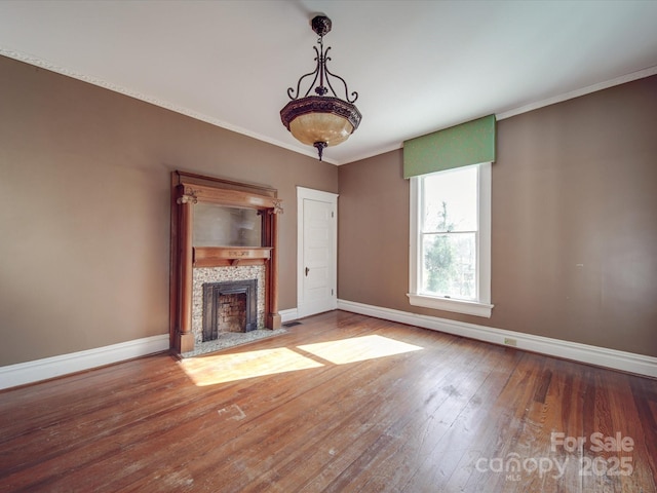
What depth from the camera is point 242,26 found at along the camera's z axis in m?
2.07

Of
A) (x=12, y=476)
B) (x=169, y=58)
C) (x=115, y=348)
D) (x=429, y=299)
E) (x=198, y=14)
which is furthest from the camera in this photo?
(x=429, y=299)

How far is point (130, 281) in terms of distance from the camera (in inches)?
118

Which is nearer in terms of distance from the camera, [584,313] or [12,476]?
[12,476]

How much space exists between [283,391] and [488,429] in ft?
5.17

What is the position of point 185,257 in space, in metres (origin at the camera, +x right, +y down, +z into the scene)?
(-1.68, 0.13, 3.13)

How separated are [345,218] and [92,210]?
3.74 meters

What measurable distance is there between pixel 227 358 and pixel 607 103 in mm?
4898

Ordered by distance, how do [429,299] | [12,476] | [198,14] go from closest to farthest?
1. [12,476]
2. [198,14]
3. [429,299]

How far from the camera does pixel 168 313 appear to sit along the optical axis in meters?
3.26

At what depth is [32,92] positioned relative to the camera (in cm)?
246

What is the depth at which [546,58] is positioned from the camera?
2.39 metres

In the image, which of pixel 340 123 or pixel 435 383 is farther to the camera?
pixel 435 383

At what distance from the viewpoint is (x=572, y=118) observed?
2957 mm

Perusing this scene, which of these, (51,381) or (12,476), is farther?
(51,381)

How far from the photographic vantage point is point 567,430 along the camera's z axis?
183cm

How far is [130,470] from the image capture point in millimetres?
1504

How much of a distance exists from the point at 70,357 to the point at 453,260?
15.1ft

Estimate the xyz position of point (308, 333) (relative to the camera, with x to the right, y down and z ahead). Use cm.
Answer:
(-29, 127, 389)

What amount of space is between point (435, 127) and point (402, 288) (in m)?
2.48

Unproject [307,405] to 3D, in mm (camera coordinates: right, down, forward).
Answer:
(-169, 1276, 2141)

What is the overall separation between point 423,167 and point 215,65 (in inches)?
117

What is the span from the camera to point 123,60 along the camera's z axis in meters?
2.48
